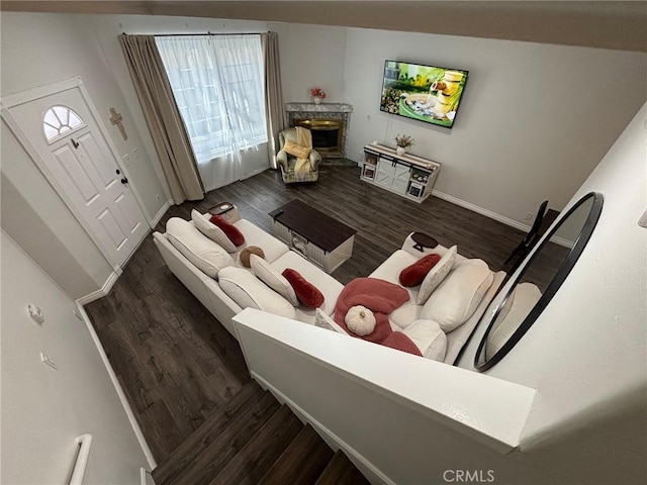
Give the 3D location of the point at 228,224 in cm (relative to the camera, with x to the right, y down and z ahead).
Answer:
(-102, -19, 288)

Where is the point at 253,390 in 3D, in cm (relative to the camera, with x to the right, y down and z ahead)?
(-55, 115, 209)

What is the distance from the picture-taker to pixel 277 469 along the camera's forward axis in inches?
59.5

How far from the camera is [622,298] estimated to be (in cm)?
49

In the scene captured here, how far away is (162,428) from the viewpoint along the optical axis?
2031mm

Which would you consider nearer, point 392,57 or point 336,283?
point 336,283

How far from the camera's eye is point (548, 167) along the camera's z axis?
3.38 meters

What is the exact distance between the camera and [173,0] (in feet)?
2.36

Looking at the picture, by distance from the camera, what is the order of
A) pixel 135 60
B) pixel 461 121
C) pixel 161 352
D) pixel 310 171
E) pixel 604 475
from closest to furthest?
pixel 604 475 → pixel 161 352 → pixel 135 60 → pixel 461 121 → pixel 310 171

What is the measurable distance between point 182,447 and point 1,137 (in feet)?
8.47

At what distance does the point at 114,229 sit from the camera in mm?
3107

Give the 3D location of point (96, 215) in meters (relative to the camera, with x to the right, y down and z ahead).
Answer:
(-2.41, -0.28, 2.85)

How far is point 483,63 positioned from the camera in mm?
3373

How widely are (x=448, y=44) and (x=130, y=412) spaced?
5.22 metres

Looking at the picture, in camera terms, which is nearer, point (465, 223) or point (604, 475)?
point (604, 475)

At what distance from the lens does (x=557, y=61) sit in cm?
293

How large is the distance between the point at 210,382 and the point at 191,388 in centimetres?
15

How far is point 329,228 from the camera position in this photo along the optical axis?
3.21m

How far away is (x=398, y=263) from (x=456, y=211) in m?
2.10

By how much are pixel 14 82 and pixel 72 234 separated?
4.17ft

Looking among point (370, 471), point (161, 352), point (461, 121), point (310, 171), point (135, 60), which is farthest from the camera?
point (310, 171)

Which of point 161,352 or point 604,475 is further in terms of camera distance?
point 161,352

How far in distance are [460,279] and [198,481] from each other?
7.12 ft
